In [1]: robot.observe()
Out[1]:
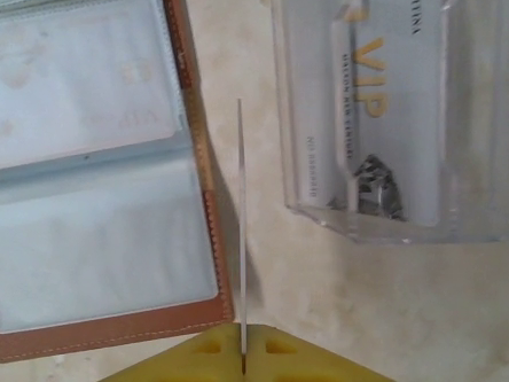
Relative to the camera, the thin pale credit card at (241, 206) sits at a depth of 0.196 m.
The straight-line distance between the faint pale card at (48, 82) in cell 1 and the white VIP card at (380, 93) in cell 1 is 0.123 m.
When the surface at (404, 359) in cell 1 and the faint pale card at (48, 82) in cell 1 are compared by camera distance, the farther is the surface at (404, 359) in cell 1.
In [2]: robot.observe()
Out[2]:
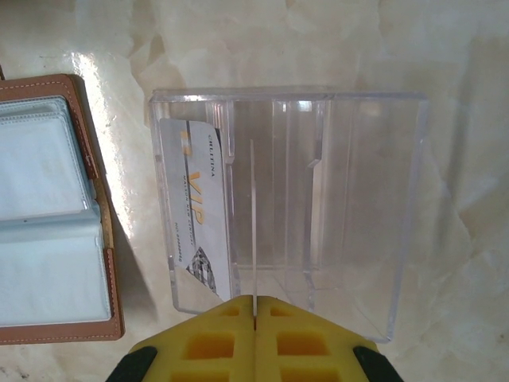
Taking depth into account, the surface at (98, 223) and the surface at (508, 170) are 0.235 m apart.
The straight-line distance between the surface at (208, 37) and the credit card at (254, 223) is 0.103 m.
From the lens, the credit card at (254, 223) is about 0.187 m away.
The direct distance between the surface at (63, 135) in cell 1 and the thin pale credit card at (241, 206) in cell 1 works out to 0.078 m.
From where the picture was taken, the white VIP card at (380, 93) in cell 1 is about 0.153 m away.
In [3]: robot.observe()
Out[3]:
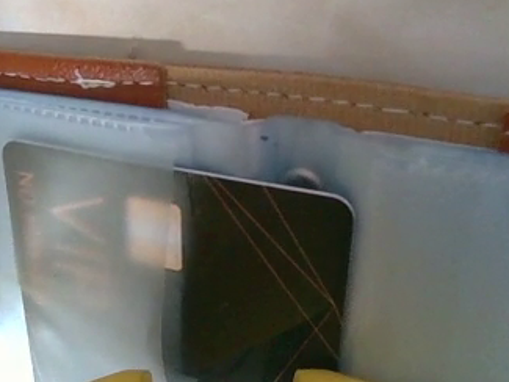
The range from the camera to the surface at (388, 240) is 0.082 m.
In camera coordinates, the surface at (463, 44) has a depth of 0.074 m.
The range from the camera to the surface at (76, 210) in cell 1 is 0.181 m.
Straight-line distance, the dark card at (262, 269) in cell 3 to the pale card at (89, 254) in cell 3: 0.030 m.
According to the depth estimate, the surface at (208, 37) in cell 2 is 0.156 m from the camera.
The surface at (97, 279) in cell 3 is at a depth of 0.102 m.
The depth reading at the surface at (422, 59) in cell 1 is 0.141 m.
